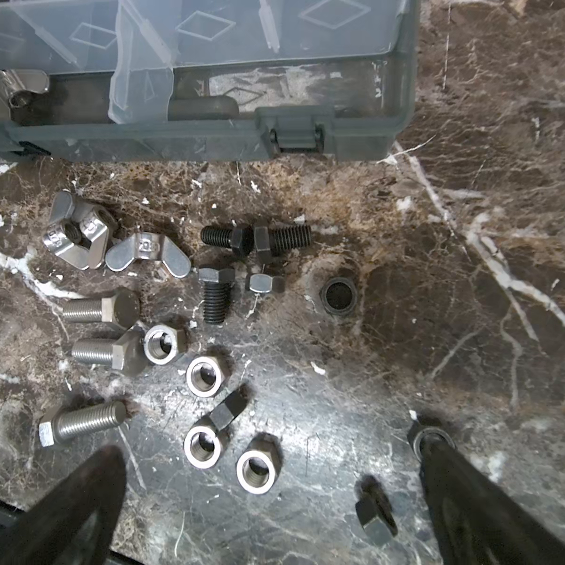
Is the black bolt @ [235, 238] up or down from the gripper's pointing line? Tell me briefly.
Shift up.
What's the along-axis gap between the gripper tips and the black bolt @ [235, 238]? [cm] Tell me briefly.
Roughly 11.7 centimetres ahead of the tips.
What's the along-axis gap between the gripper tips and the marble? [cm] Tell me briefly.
Roughly 10.2 centimetres ahead of the tips.
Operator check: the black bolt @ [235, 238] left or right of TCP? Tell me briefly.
Hmm, left.
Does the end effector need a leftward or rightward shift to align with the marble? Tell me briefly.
I'm going with right.
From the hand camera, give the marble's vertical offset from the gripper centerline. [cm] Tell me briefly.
It's 2.7 centimetres up.
